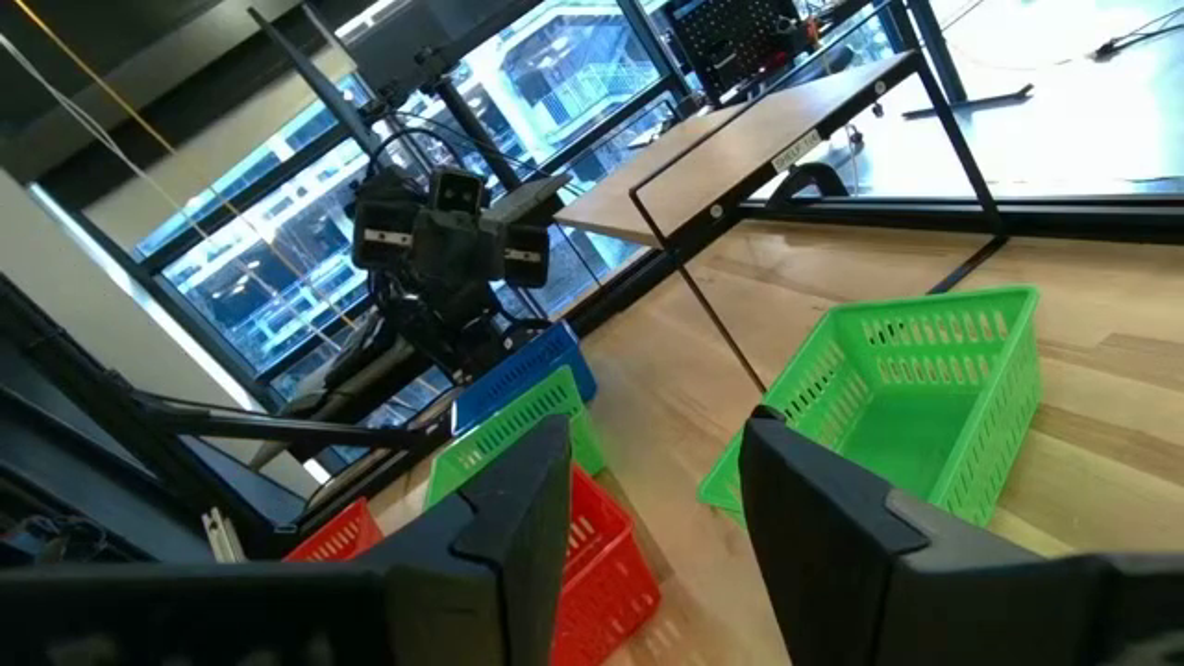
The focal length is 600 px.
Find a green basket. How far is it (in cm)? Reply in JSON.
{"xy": [907, 387], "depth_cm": 34.7}
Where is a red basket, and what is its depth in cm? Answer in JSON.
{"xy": [343, 539], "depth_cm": 59.1}
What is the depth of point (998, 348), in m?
0.298
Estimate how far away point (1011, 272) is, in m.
0.384
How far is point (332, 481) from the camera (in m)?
0.868
